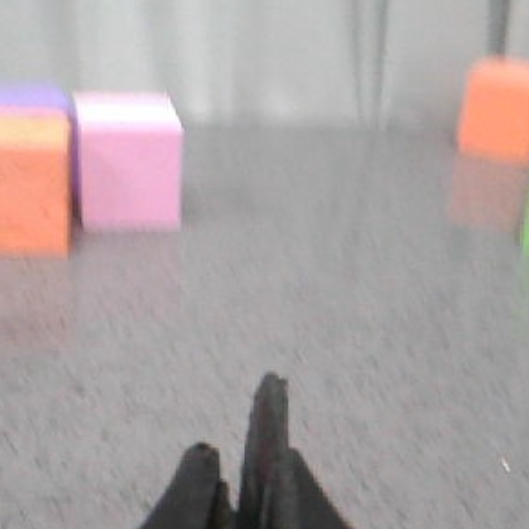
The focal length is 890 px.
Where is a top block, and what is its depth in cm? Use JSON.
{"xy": [513, 95], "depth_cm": 69.6}
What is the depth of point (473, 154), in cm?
72.8
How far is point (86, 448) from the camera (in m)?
0.35
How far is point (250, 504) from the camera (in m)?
0.11
